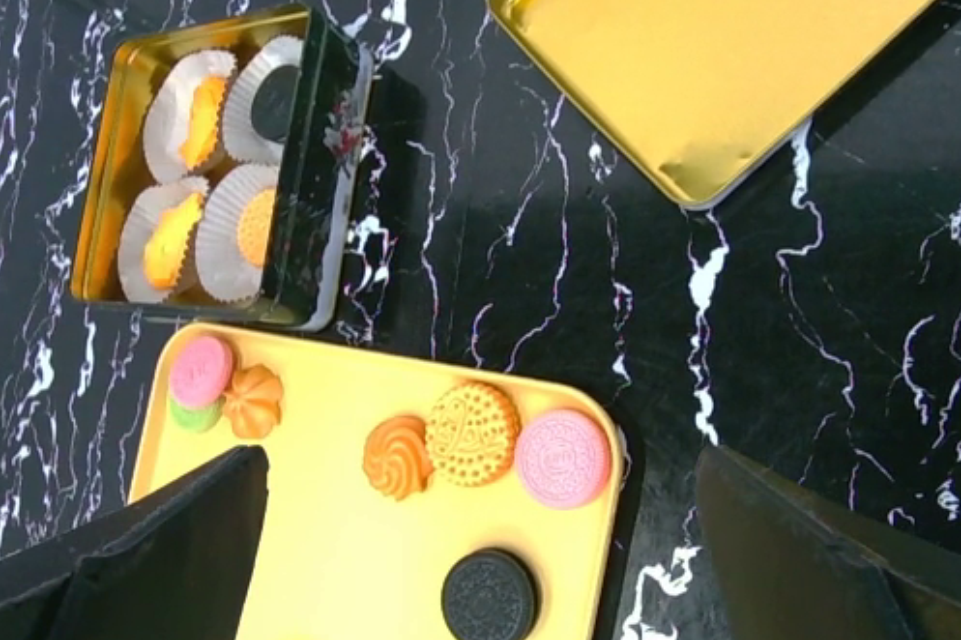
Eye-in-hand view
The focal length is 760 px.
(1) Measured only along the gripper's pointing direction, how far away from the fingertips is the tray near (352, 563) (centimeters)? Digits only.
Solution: 9.2
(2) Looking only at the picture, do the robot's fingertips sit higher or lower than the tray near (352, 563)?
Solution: higher
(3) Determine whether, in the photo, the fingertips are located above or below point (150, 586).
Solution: above
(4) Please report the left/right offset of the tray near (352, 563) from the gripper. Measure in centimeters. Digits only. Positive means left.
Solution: +6.7
